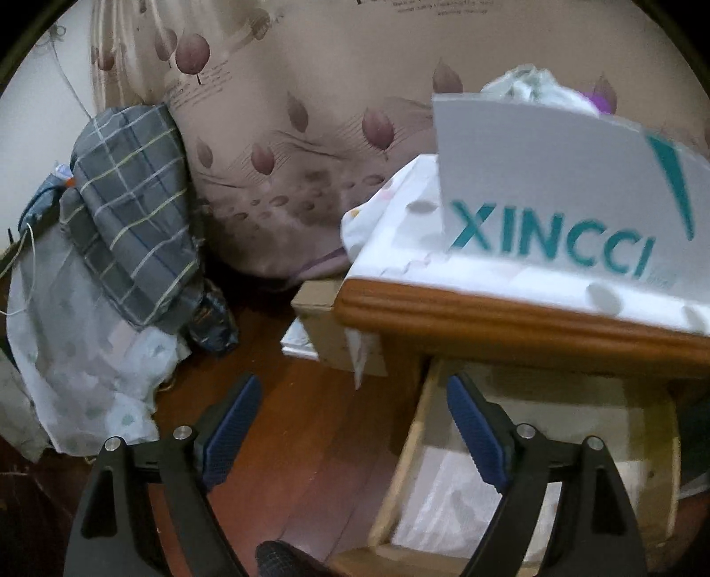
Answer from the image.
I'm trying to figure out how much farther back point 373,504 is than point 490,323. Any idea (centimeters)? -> 30.1 cm
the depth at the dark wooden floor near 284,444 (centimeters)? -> 59.2 cm
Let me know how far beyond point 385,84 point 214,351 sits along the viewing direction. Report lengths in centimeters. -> 48.1 cm
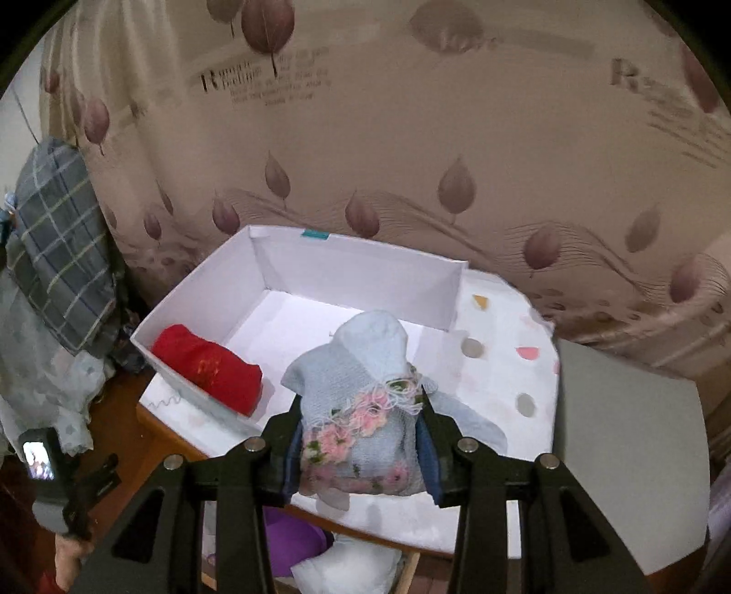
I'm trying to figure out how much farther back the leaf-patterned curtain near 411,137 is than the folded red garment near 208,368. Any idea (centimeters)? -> 5.8 cm
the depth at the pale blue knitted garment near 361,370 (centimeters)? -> 10.4 cm
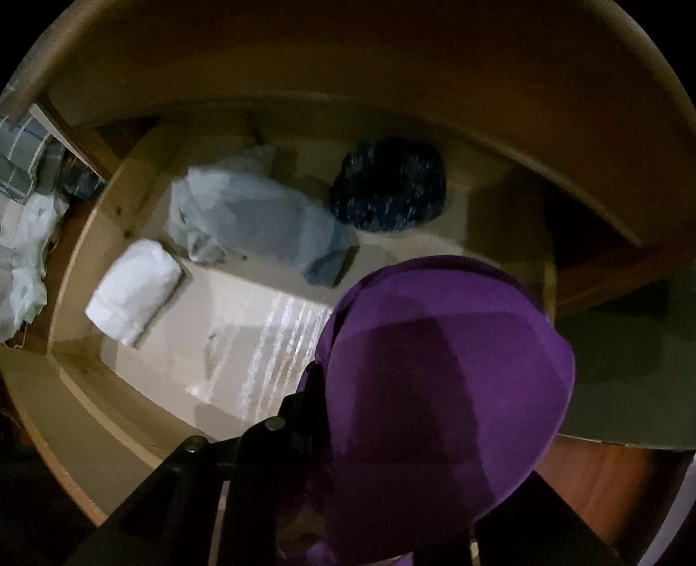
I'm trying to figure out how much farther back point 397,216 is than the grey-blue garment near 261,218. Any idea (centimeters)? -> 3.0 cm
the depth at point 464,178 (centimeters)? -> 21.6 cm
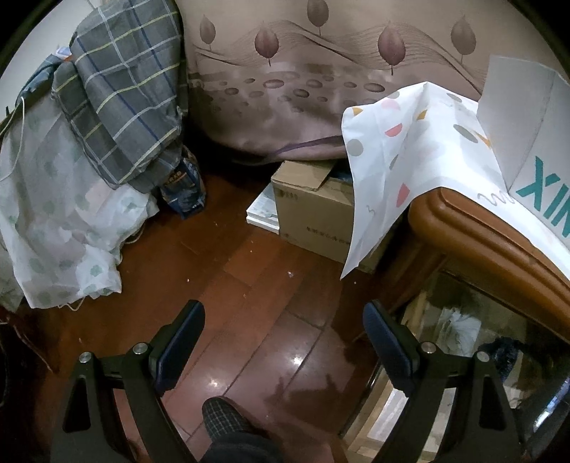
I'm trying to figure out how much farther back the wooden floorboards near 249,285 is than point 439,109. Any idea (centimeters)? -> 43.3 cm
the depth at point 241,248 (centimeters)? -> 68.7 cm
